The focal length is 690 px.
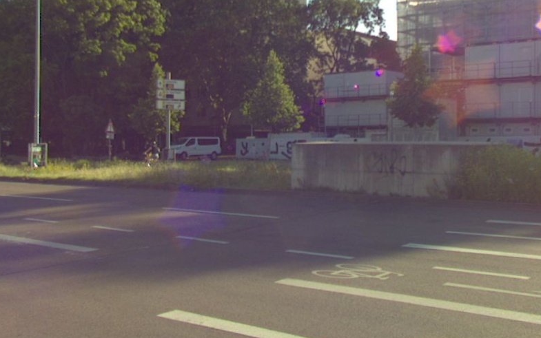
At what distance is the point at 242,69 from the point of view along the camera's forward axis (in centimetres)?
6941

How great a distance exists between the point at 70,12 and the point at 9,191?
134 ft

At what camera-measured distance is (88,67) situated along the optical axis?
57097 mm

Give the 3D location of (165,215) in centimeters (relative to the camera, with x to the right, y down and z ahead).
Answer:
(-186, 78, 1216)

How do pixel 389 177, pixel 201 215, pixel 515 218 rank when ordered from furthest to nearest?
pixel 389 177 → pixel 201 215 → pixel 515 218

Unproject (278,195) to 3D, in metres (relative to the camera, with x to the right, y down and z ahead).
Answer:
(0.18, 0.58, 15.58)

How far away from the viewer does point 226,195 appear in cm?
1580

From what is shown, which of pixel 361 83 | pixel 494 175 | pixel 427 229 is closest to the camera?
pixel 427 229

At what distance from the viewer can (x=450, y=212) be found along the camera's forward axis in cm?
1215

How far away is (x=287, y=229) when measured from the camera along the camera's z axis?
33.4 feet

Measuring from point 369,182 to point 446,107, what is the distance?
19067 millimetres

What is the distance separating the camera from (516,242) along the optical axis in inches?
348

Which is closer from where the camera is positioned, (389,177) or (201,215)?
(201,215)

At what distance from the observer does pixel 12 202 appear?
1499 centimetres

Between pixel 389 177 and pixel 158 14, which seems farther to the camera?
pixel 158 14

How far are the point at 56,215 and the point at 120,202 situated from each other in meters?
2.16

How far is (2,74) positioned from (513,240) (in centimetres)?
5316

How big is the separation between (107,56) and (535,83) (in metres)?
39.9

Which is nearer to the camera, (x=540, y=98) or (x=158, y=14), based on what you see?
(x=540, y=98)

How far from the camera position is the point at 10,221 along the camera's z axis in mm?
11510

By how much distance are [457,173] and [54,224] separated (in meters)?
7.67

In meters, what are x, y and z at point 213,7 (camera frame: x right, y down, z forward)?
(-6.13, -17.12, 73.61)

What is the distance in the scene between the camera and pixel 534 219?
427 inches
